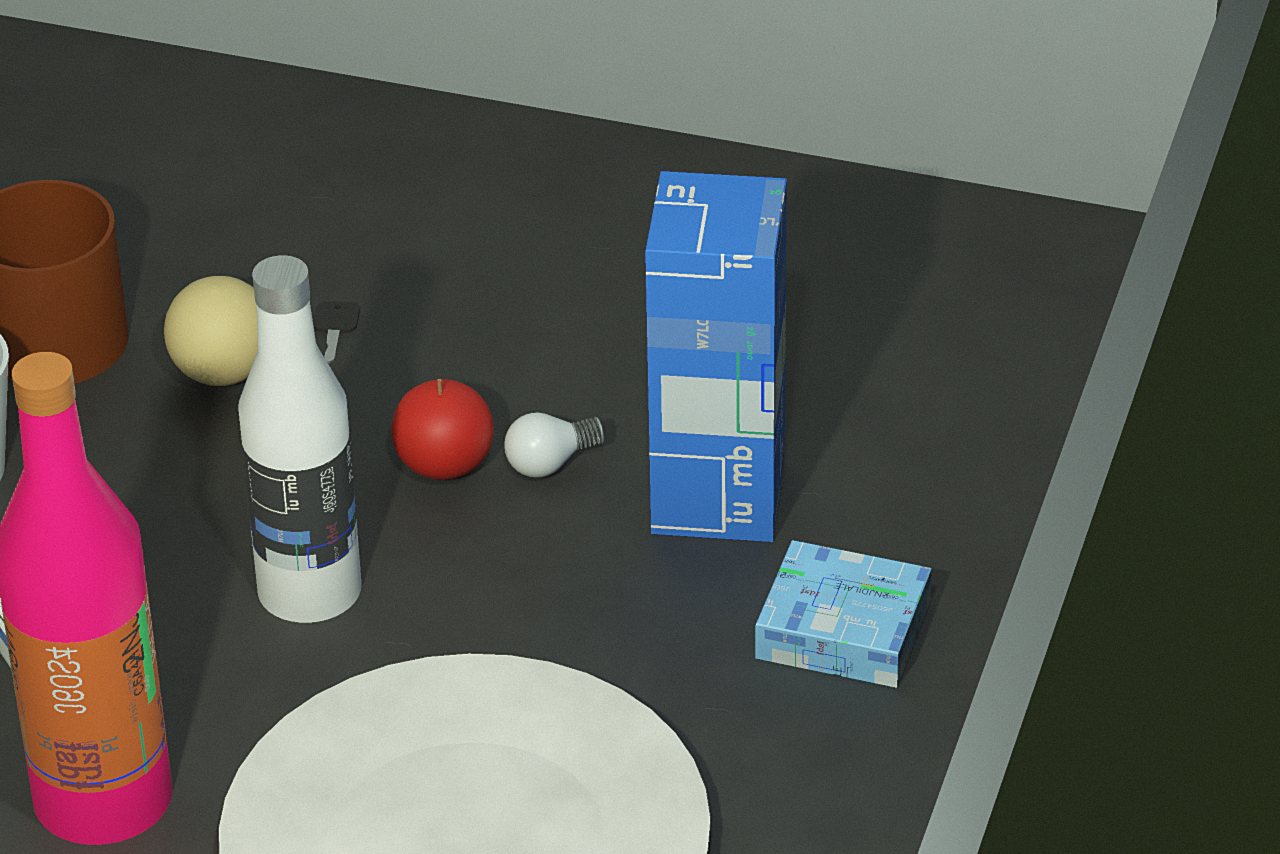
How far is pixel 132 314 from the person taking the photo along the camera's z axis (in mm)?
2593

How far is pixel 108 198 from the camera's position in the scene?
268.3cm

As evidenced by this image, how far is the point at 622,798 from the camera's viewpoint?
2.26 m

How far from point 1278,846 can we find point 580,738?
75.2 cm

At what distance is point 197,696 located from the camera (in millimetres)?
2334

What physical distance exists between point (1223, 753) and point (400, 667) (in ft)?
1.51

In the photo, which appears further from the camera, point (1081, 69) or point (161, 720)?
point (1081, 69)

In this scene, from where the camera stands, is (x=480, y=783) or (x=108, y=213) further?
(x=108, y=213)

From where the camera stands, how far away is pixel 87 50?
2.81m

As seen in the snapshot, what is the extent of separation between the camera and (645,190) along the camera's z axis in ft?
8.79

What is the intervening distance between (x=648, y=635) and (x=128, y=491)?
0.33 metres

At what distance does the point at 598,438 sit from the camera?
2.47 metres

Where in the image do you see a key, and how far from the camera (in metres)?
[335, 323], 2.578 metres

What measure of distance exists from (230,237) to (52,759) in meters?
0.53

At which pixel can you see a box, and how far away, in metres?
(716, 354), 2.335 metres

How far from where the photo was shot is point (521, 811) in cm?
225.6

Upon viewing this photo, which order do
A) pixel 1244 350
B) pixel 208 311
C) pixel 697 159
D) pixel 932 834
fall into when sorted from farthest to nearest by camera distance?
pixel 697 159 > pixel 208 311 > pixel 1244 350 > pixel 932 834

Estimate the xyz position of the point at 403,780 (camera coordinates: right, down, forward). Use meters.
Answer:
(-0.129, 0.193, 2.276)

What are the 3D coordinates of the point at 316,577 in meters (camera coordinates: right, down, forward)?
(-0.183, 0.085, 2.357)
